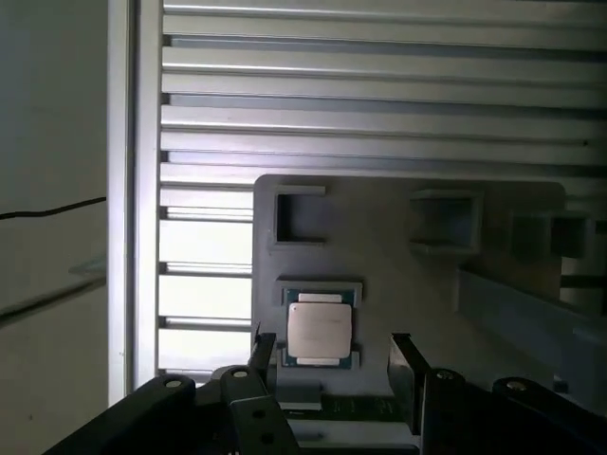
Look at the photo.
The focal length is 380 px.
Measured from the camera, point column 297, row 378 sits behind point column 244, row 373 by 15 cm.
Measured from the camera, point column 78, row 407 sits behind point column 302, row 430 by 88 cm.
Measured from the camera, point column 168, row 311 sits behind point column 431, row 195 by 5 cm.
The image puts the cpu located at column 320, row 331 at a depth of 25 cm.
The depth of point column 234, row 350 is 27 cm.
